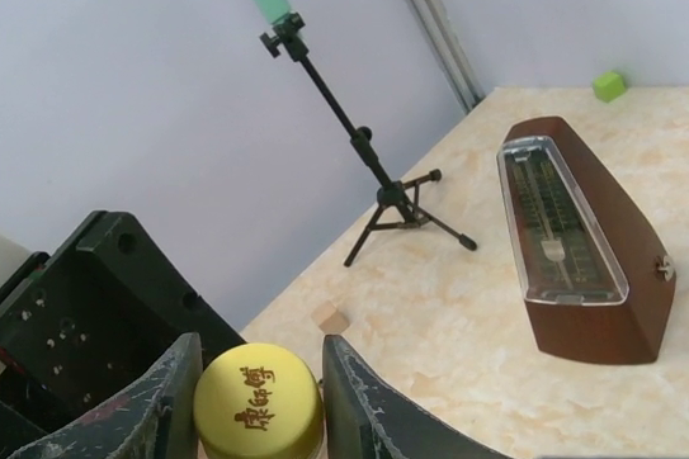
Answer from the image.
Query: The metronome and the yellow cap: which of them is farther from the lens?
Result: the metronome
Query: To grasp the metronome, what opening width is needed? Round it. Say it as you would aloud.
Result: eleven centimetres
